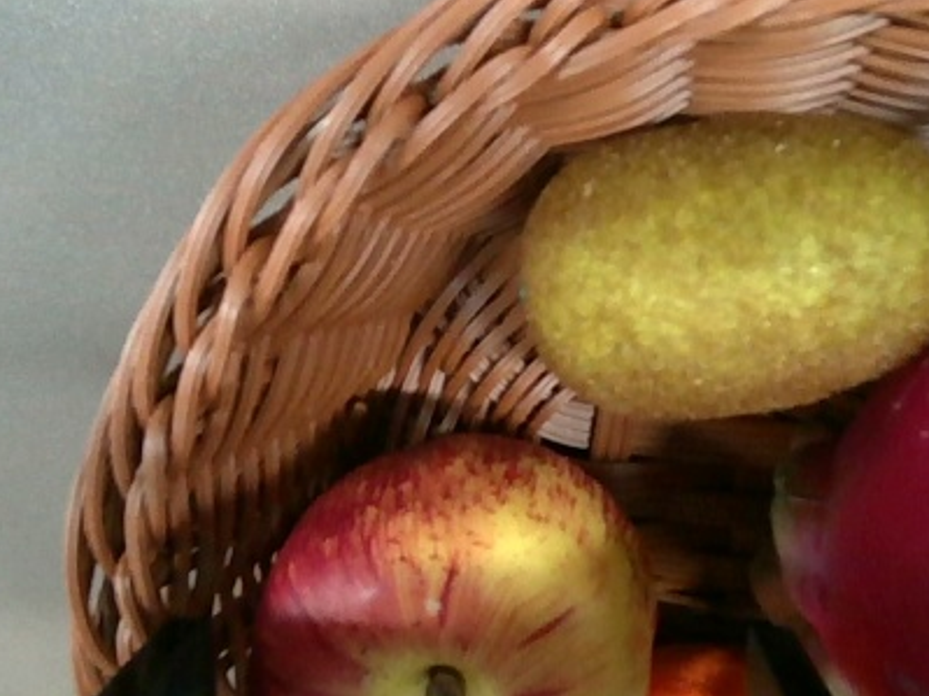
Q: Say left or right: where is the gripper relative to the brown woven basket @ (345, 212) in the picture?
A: right
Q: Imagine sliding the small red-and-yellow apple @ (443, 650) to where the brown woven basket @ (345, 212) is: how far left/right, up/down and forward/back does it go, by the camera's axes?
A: 11 millimeters to the left, 64 millimeters up, 19 millimeters back
